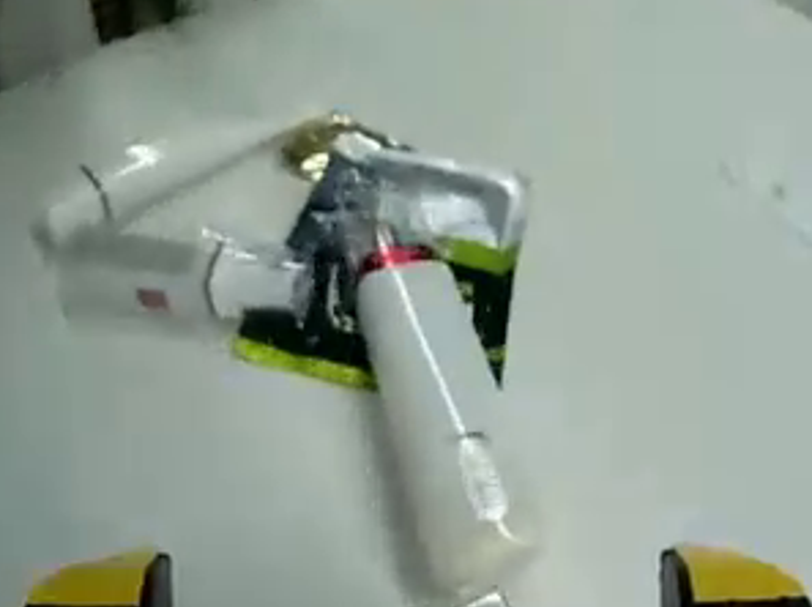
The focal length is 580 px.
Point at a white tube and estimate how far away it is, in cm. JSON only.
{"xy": [430, 362], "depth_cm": 20.3}
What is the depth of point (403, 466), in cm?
19.3
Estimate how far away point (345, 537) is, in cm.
19.9
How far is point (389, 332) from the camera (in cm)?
21.5
